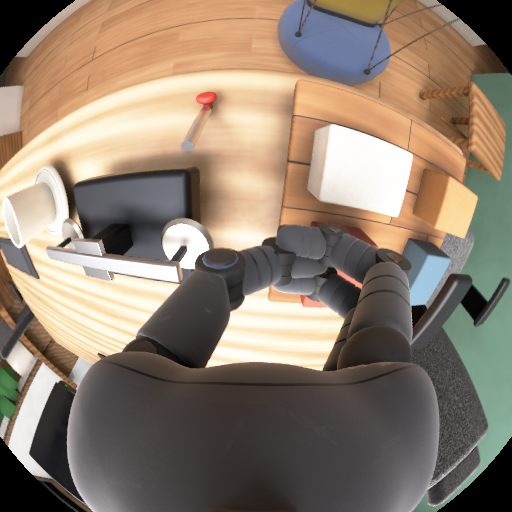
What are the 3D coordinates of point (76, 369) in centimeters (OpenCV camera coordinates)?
(-180.3, 114.0, 101.8)

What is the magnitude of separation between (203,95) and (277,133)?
90 millimetres

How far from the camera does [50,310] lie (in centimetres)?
43.3

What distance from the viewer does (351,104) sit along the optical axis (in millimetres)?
119

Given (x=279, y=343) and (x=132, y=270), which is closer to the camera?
(x=132, y=270)

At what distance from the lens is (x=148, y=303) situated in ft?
1.056

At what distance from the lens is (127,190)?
0.147 metres

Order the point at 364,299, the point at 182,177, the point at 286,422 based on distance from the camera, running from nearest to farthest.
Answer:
the point at 286,422, the point at 364,299, the point at 182,177

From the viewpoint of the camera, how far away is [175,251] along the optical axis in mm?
159

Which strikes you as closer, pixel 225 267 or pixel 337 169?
pixel 225 267

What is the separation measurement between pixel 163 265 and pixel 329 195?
0.423ft

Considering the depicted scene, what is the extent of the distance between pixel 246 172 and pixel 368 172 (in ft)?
0.432

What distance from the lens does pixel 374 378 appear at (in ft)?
0.097

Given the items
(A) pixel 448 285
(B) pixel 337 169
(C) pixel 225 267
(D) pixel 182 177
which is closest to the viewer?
(C) pixel 225 267

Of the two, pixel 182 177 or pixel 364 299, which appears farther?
pixel 182 177

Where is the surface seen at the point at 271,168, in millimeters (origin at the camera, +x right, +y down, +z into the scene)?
(17, -98, 196)

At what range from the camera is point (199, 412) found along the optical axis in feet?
0.071

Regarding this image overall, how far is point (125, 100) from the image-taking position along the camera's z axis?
0.141 m

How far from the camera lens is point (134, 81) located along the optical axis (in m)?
0.567

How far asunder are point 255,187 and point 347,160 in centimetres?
11.7

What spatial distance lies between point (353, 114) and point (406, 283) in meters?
0.158

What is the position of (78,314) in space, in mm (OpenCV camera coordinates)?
(-569, 188, 393)

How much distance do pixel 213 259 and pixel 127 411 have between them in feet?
0.243
